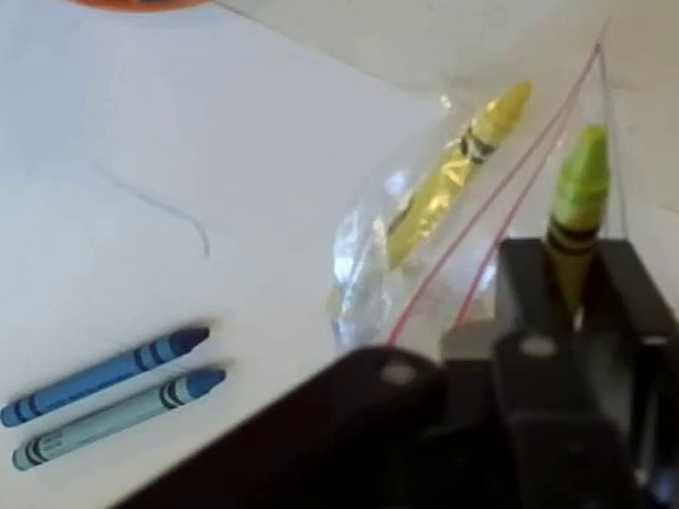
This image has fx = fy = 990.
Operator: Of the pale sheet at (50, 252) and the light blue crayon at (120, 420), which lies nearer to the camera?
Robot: pale sheet
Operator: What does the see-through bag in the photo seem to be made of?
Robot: It seems to be made of thin, clear plastic.
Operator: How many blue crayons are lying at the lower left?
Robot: Two crayons.
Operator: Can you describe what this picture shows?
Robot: A black gripper holds a yellow-green crayon above a pale surface with a white sheet, a yellow crayon in a clear bag and some blue crayons lying nearby.
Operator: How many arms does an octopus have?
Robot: An octopus has eight arms.
